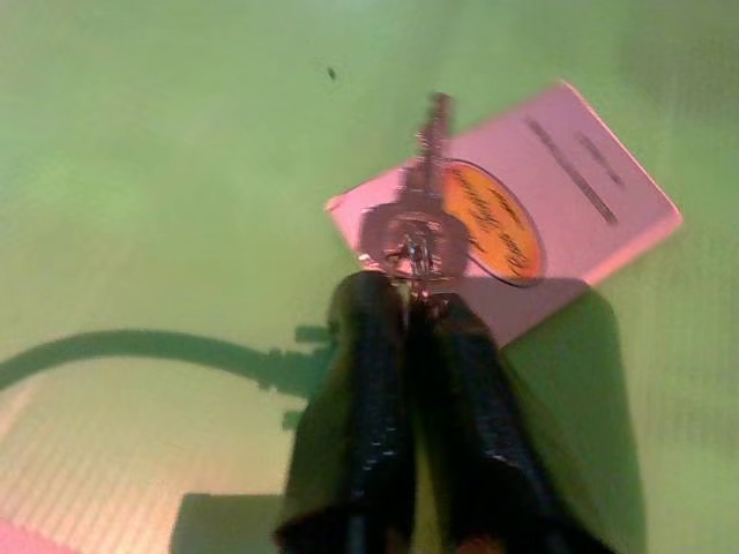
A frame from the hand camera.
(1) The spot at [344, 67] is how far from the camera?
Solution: approx. 14.8 centimeters
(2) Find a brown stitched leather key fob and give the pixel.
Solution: I can't spot any brown stitched leather key fob.
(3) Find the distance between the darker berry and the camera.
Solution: This photo doesn't show any darker berry.
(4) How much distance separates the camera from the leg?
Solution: I can't tell, because I don't see any leg.
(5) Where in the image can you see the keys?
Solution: [422, 221]
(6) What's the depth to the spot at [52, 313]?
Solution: approx. 10.8 centimeters
